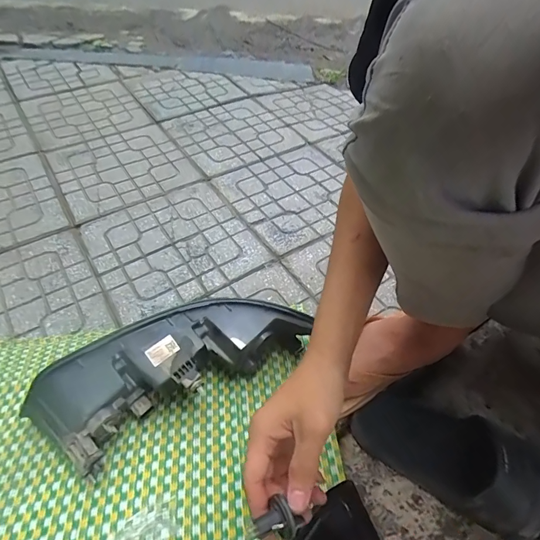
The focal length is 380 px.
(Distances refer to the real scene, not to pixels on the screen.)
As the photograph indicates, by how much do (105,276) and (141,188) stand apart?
242mm

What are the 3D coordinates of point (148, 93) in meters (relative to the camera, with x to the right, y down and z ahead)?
(-0.359, -0.522, 1.124)

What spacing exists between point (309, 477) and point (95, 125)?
3.383 ft

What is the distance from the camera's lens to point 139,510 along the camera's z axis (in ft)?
1.451

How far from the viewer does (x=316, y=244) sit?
73.7cm

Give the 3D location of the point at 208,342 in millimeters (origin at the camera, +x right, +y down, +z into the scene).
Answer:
(-85, 100, 526)

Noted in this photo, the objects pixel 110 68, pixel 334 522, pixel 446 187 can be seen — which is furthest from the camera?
pixel 110 68

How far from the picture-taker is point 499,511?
0.407m

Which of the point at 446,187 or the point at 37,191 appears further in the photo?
the point at 37,191

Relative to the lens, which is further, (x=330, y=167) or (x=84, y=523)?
(x=330, y=167)

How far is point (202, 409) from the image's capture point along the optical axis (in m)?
0.524

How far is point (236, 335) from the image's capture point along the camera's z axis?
514mm

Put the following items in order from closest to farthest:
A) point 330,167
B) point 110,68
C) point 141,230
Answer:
1. point 141,230
2. point 330,167
3. point 110,68

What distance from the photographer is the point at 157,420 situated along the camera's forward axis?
0.516 m

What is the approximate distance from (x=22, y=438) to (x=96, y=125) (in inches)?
31.90

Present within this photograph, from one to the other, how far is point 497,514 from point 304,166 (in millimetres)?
730

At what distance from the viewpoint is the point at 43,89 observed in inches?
45.34

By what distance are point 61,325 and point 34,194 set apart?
367 mm

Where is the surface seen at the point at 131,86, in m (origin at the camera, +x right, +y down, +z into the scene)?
(-0.415, -0.550, 1.140)

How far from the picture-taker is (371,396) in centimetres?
51.3

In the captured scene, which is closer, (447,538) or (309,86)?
(447,538)

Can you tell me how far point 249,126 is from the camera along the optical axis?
1.013m

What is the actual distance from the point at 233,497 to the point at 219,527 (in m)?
0.033
